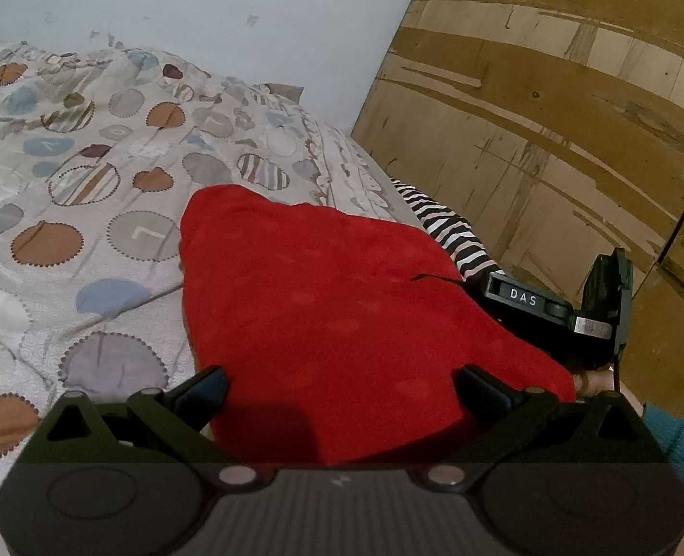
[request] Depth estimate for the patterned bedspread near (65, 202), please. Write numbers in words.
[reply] twenty-five centimetres
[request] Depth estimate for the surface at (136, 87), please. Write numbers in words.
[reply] forty-two centimetres
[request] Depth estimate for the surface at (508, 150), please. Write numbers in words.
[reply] eighty-five centimetres
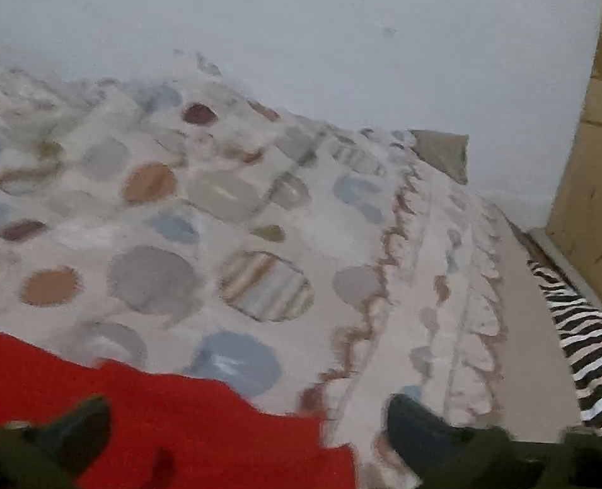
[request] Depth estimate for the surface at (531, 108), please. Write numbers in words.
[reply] one hundred twenty-one centimetres
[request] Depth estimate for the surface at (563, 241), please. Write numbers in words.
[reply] one hundred sixteen centimetres
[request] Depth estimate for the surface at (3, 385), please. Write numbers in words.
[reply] twenty-one centimetres
